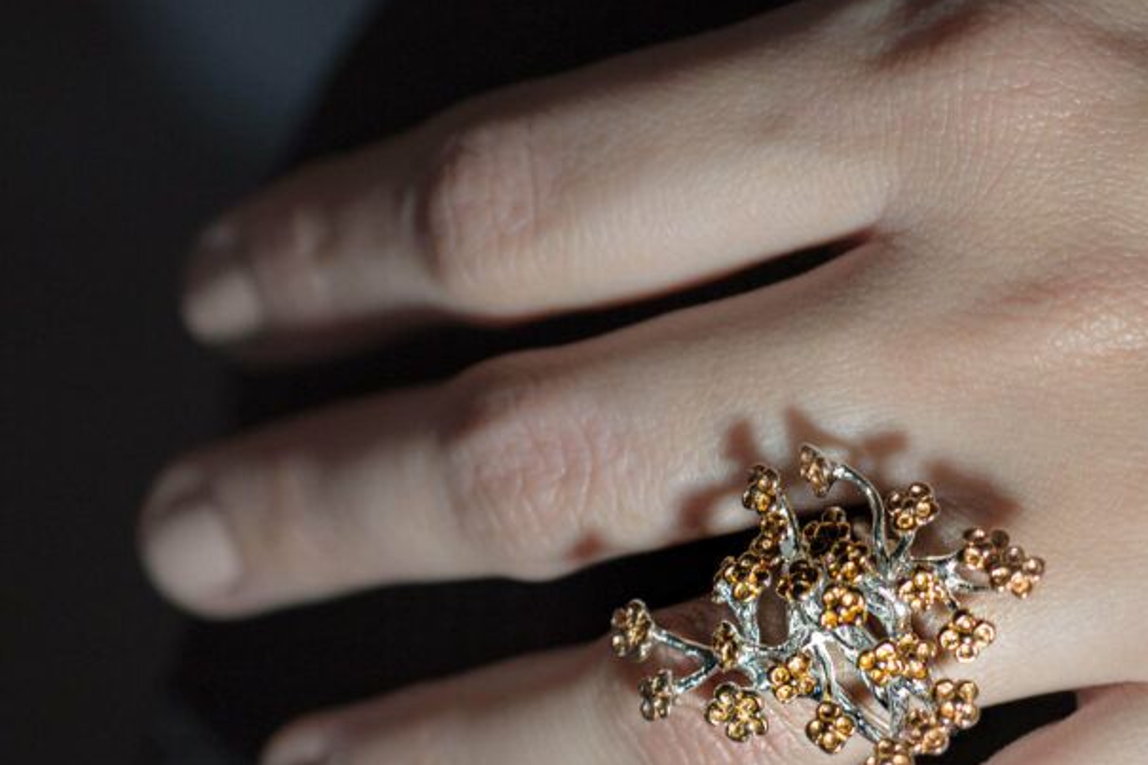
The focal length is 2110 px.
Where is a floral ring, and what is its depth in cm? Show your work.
Position in the image: (841, 623)
Edges: (617, 653), (1035, 585)
Size in the image = √((1035 - 617)² + (653 - 585)²) = 423 px
Actual size ≈ 4.0 cm
Depth = focal length × actual size / size in the image = 2110 × 4.0 / 423 = 20.0 cm
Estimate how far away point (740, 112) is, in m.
0.210
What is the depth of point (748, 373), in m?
0.206
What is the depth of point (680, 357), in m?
0.210
